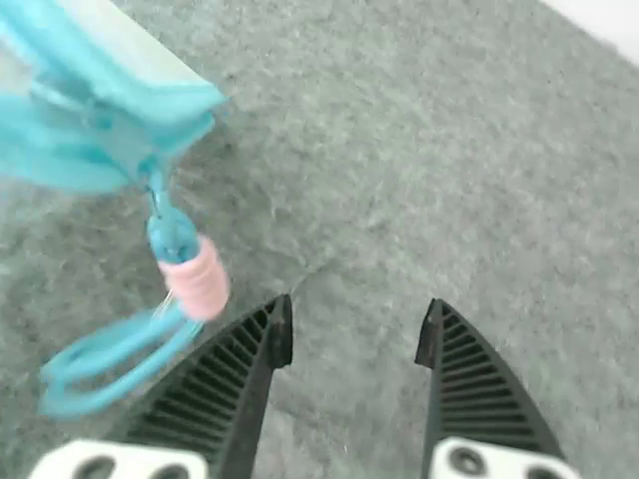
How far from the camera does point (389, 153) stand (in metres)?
0.287

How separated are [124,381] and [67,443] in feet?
0.111

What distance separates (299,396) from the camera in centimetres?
22.4

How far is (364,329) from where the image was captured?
0.791 feet

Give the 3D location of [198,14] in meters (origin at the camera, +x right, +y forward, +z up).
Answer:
(-0.086, 0.299, 0.149)

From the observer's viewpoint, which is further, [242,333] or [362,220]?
[362,220]

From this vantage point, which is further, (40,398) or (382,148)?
(382,148)

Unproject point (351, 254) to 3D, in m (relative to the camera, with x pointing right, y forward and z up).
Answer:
(0.014, 0.256, -0.008)

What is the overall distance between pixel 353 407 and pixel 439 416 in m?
0.148

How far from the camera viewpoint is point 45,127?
86mm

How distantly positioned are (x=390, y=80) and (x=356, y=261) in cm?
13.8

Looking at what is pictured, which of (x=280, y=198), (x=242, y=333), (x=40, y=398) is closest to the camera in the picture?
(x=242, y=333)

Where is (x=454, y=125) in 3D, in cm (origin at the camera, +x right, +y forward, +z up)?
(8.6, 30.5, 7.8)

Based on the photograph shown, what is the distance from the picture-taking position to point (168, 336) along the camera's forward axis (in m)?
0.224

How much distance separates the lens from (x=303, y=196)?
0.868ft

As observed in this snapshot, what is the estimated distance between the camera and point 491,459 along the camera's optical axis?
0.073 meters

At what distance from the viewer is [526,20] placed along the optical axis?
0.362 meters

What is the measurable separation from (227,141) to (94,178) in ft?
0.584

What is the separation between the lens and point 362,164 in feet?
0.918

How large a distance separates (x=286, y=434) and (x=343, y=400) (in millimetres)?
32

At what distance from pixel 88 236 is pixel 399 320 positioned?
0.171m

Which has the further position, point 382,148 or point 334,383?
point 382,148

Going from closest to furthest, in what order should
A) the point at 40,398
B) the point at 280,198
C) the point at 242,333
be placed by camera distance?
the point at 242,333 < the point at 40,398 < the point at 280,198
